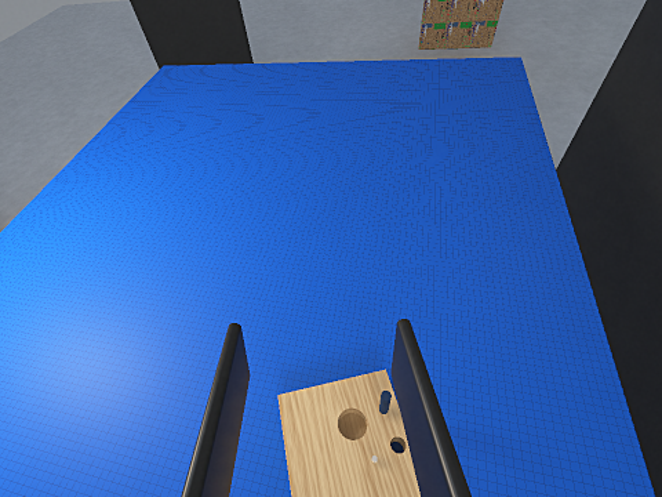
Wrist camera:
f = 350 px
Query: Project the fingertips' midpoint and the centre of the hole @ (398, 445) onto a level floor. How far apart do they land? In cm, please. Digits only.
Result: 6.7
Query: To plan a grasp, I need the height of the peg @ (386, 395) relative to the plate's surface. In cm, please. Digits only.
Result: 5.2
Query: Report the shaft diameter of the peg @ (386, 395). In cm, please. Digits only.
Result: 1.1
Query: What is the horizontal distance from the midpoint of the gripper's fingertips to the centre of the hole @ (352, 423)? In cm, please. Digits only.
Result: 6.0
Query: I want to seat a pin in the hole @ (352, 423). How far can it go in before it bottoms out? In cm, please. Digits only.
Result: 2.0
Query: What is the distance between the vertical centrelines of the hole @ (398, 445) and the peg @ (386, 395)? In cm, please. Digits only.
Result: 3.8
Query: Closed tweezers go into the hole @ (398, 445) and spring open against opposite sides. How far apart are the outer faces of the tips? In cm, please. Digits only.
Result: 1.6
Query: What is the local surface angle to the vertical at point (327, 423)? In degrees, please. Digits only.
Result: 90
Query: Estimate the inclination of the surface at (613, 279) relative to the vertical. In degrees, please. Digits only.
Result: 0
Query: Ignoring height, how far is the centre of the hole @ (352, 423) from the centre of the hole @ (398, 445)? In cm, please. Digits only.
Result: 5.2
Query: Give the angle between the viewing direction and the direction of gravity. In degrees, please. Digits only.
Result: 39
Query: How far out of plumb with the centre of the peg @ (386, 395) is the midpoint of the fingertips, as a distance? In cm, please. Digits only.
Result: 8.6
